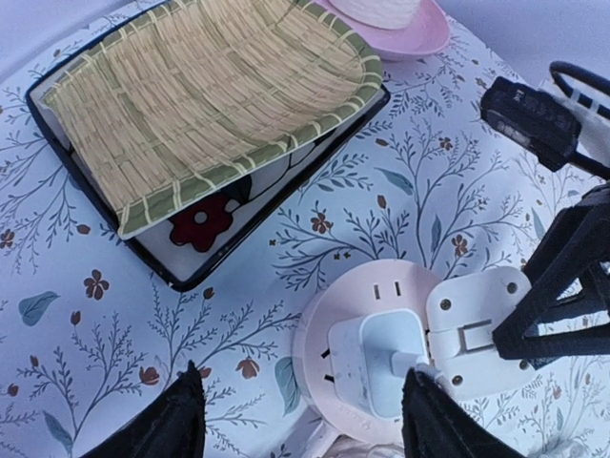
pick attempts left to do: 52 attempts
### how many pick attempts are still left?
there are 52 attempts left.

### Is the distance from the camera to the point at (254,80) smaller than the distance from the camera to the white plug at (376,348)?
No

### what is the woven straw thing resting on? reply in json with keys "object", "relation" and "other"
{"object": "woven straw piece", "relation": "on", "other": "dark-rimmed tray"}

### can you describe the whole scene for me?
a surface covered in a floral-print cloth has a dark-rimmed tray with a woven straw piece lying over it, and part of a pink dish shows at the top. lower down there's a round pink disc with a white block on it. black gripper fingers reach in from the bottom edge and from the right.

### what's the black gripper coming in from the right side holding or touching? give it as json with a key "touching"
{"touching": "flat white piece with rounded corners"}

